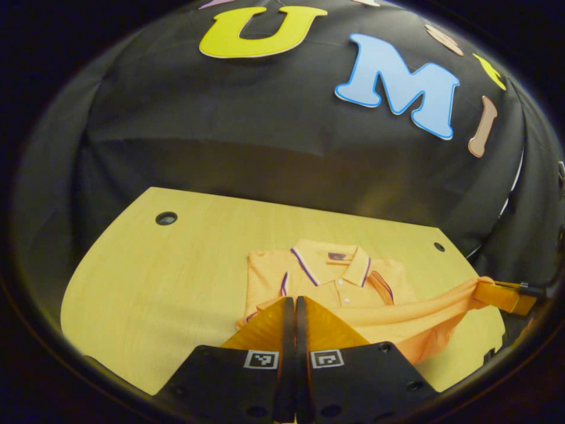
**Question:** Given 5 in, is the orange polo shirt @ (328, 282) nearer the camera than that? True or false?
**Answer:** False

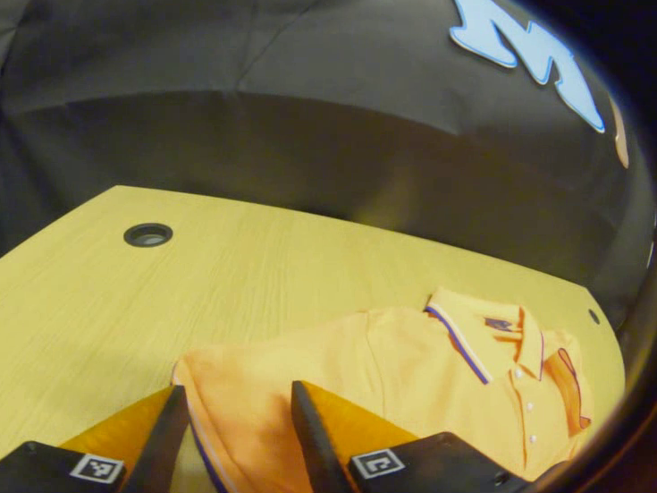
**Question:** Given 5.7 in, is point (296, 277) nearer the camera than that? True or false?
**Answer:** False

